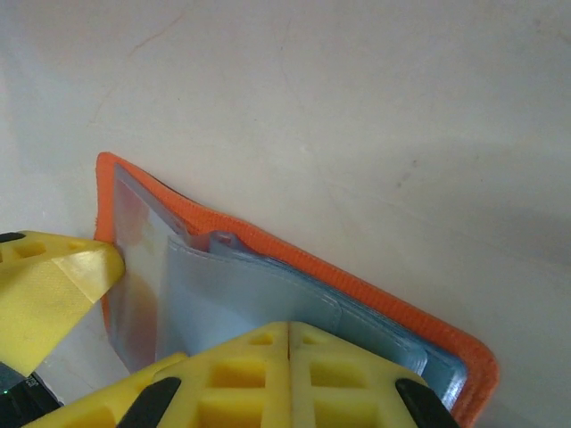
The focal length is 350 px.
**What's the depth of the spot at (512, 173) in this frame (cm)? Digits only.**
6.1

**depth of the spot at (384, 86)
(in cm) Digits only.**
7.0

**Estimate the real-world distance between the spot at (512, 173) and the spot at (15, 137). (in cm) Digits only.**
22.6

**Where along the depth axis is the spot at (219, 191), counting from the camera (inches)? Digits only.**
4.1

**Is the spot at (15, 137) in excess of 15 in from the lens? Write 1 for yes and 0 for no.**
0

